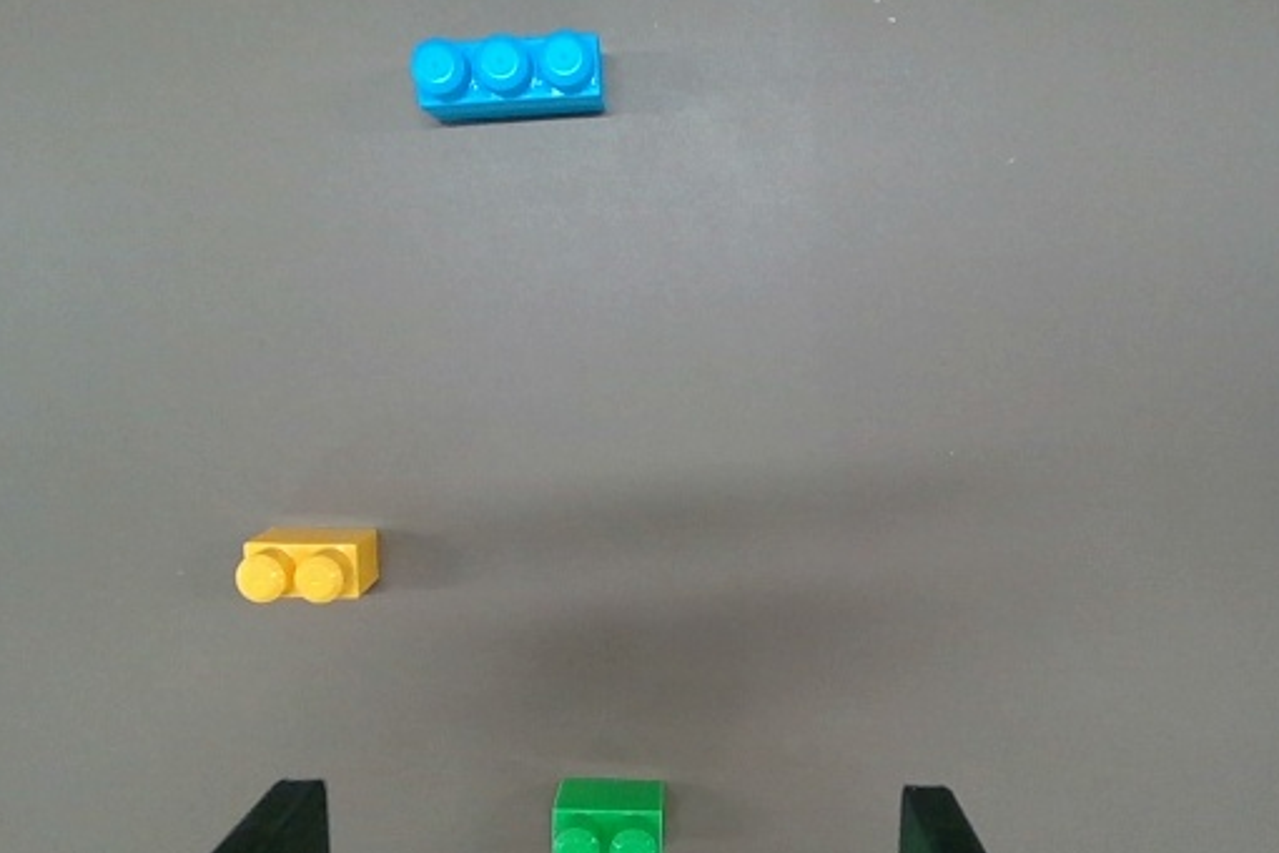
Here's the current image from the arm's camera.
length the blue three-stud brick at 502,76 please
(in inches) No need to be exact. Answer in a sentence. The maximum extent of the blue three-stud brick at 502,76 is roughly 4 inches.
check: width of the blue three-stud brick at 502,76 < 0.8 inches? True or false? false
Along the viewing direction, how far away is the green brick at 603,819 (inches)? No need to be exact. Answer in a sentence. From where the picture was taken, the green brick at 603,819 is about 22 inches away.
